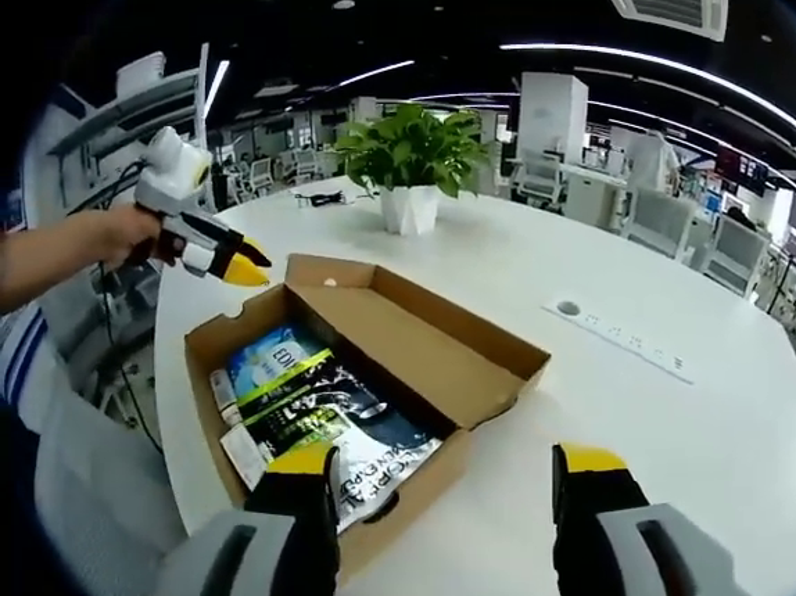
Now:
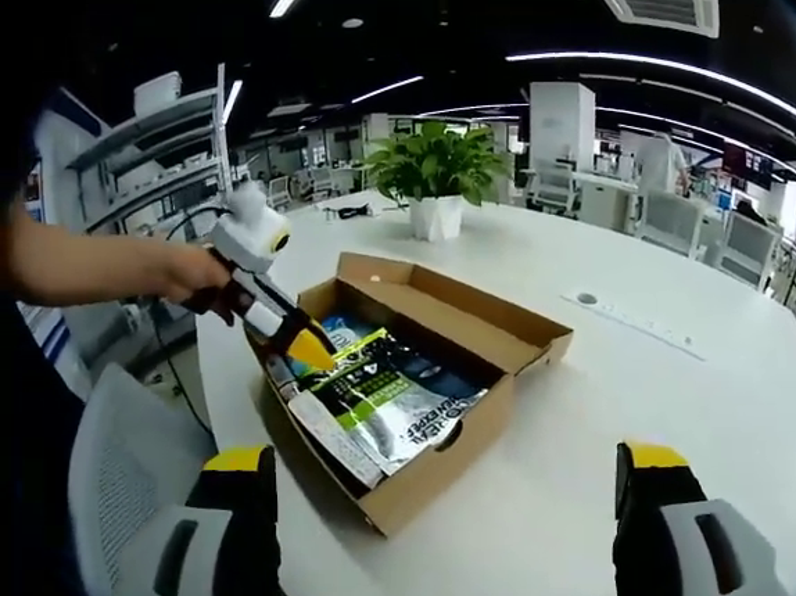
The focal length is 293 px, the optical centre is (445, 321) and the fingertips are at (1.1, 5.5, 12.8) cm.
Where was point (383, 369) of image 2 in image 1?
[322, 403]
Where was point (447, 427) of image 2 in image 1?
[384, 491]
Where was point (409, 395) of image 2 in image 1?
[347, 441]
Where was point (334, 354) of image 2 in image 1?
[275, 376]
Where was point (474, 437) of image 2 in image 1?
[418, 496]
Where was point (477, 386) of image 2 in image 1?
[427, 432]
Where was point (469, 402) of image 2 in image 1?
[414, 455]
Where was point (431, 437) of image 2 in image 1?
[368, 498]
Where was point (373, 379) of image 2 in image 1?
[310, 415]
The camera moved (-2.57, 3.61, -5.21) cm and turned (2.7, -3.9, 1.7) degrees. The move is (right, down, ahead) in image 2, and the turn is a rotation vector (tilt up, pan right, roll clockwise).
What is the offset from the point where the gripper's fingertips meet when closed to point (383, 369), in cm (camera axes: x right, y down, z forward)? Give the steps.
In image 1: (322, 403)
Lens distortion: too large to triangulate
Depth by eye ≈ 28.3 cm
Right of the camera ≈ -6.1 cm
Down from the camera ≈ 4.8 cm
Offset = (right, down, depth) − fingertips = (-6.1, 4.8, 28.3) − (1.1, 5.5, 12.8) = (-7.2, -0.7, 15.5) cm
Is that point where the fingertips would close? no
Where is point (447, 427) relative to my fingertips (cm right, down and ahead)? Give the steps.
In image 1: (384, 491)
Lens distortion: too large to triangulate
Depth by eye ≈ 22.1 cm
Right of the camera ≈ 0.1 cm
Down from the camera ≈ 8.4 cm
Offset = (right, down, depth) − fingertips = (0.1, 8.4, 22.1) − (1.1, 5.5, 12.8) = (-1.0, 2.9, 9.3) cm
Is that point where the fingertips would close? no
